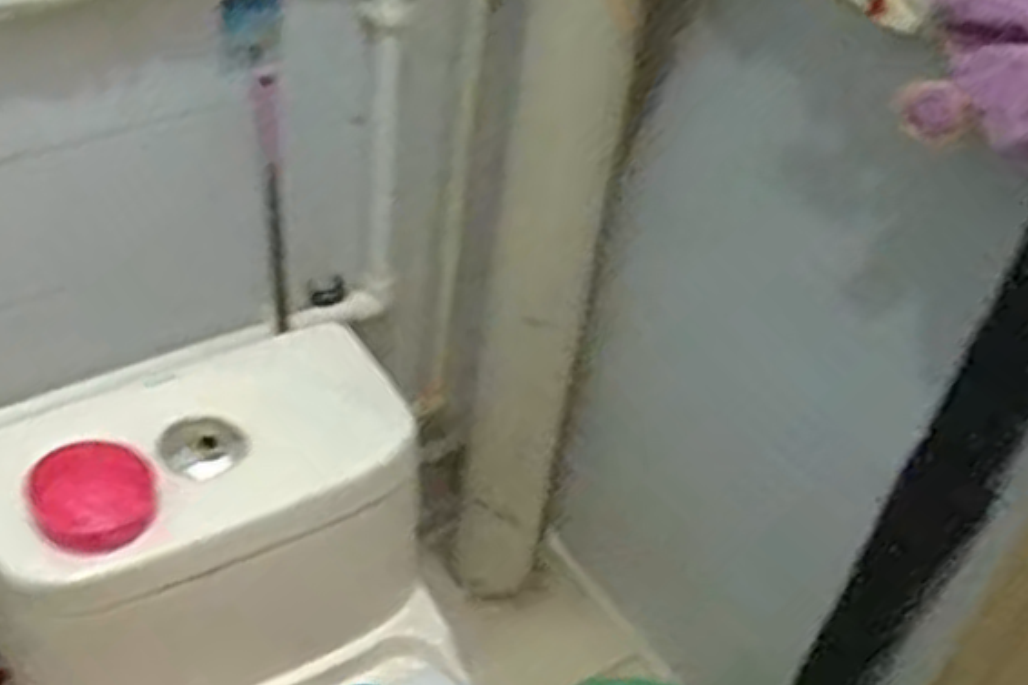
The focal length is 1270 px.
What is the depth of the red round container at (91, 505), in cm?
95.8
